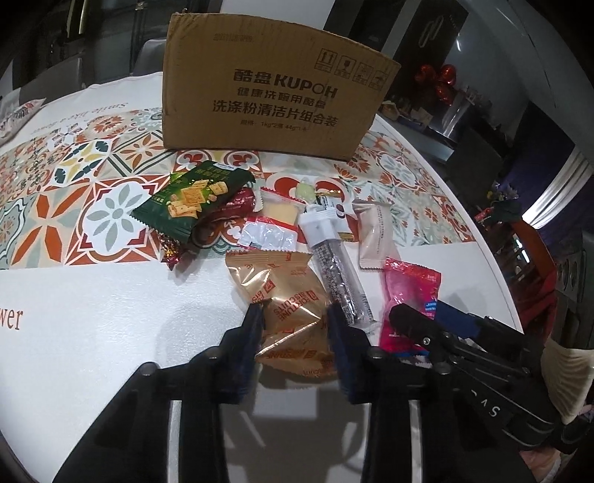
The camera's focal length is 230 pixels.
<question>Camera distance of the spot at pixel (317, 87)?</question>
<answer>0.181 m</answer>
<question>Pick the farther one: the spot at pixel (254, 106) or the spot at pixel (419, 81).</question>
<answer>The spot at pixel (419, 81)</answer>
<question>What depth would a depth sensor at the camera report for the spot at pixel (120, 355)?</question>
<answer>0.097 m</answer>
